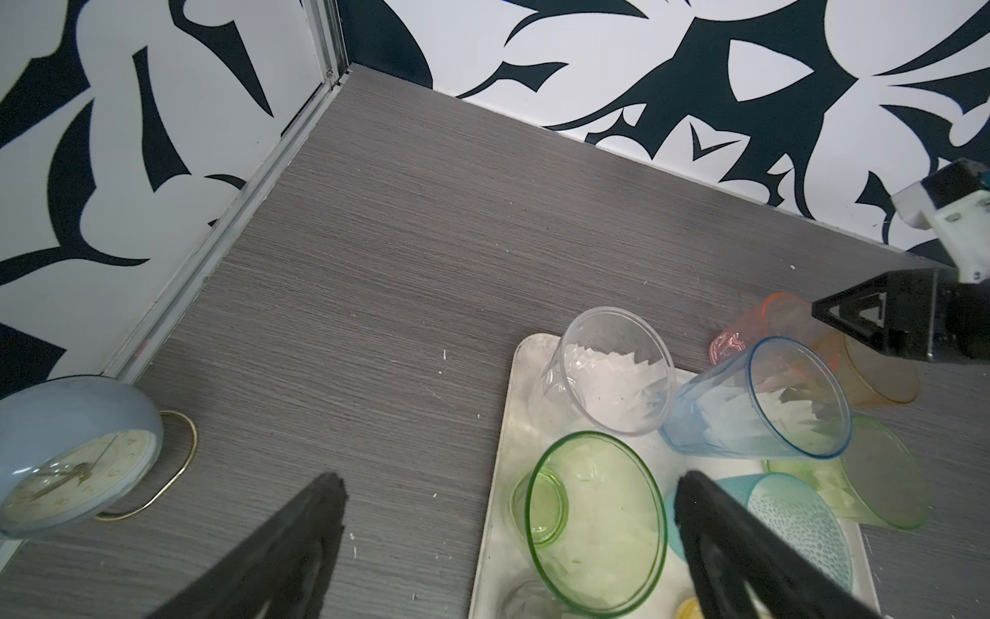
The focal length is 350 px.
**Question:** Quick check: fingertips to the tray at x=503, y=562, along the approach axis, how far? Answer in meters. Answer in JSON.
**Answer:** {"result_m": 0.100}

